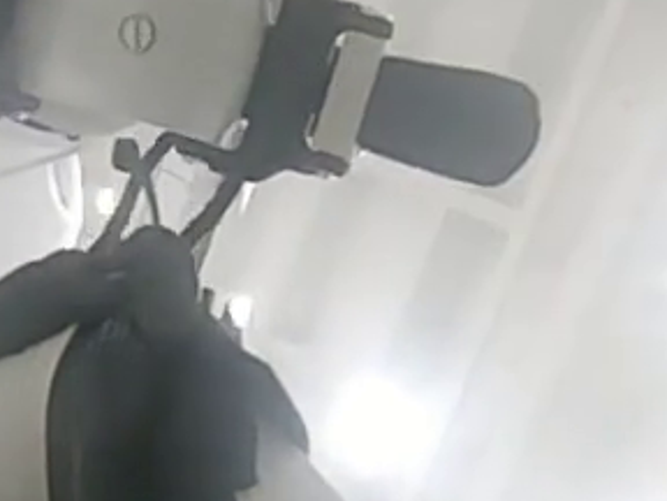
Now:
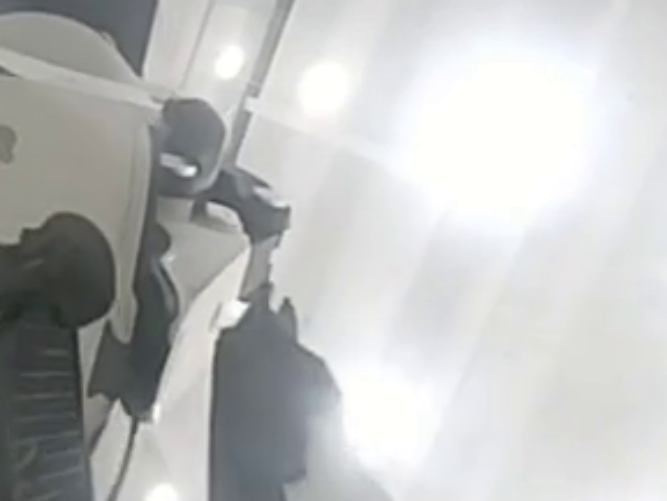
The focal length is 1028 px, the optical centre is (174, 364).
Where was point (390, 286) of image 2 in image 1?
[390, 298]
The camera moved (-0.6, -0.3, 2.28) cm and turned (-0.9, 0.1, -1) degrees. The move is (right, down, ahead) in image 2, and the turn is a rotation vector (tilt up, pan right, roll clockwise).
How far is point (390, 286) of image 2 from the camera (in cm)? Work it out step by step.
Match in image 1: (390, 298)
Lens distortion: small
Corrected for the turn = (390, 298) rotated by (0.9, -0.1, 1) degrees = (390, 286)
Shift in x = 390 - 390 = 0 px, too small to triangulate
Depth by eye ≈ 853.4 cm
